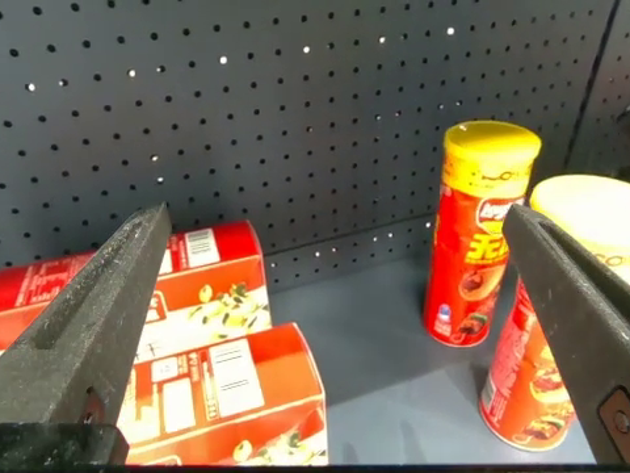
Q1. Checking: how far is point [34, 213] from my camera right now (meters)? Just the number.
A1. 0.405

Q2. Which is at less depth: point [193, 393] or point [185, 147]?
A2. point [193, 393]

Q3. From point [96, 137], how far is point [95, 37] (meters)? Just the number.
A3. 0.088

